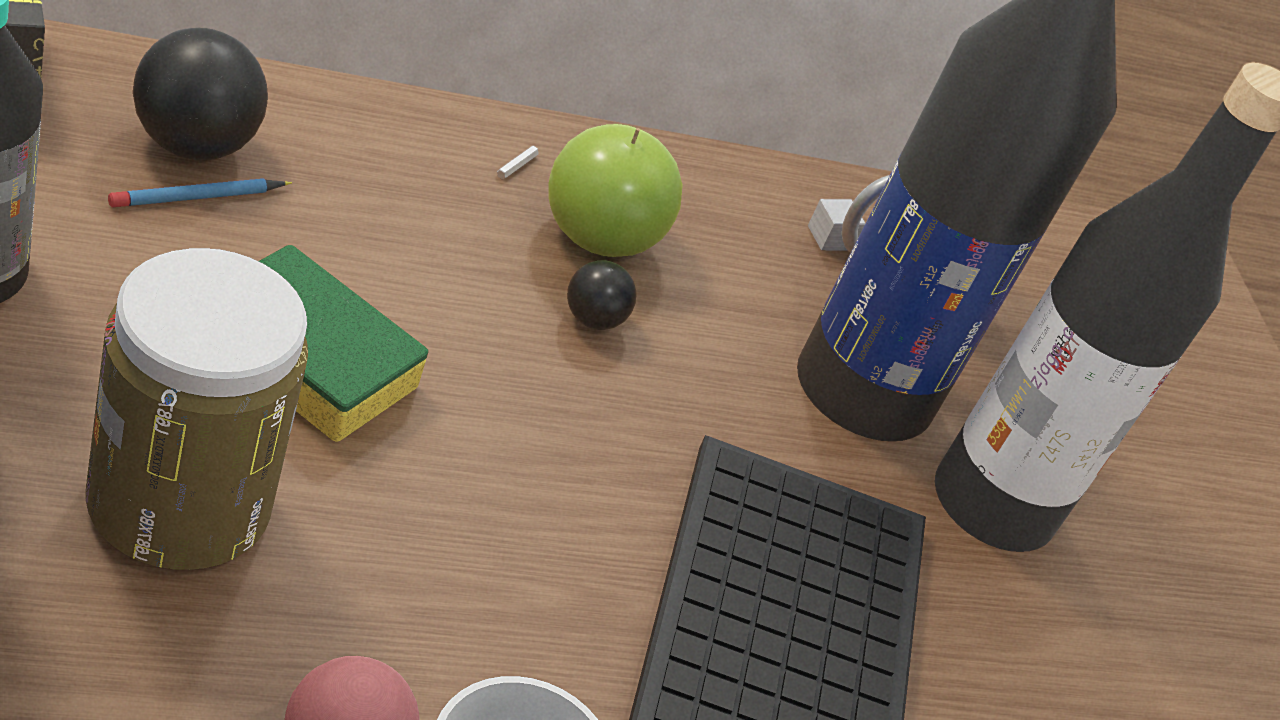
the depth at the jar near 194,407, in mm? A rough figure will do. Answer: 725 millimetres
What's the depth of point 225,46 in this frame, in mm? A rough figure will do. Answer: 969 millimetres
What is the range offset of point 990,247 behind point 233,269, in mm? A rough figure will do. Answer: 147 millimetres
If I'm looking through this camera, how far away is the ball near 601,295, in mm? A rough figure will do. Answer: 978 millimetres
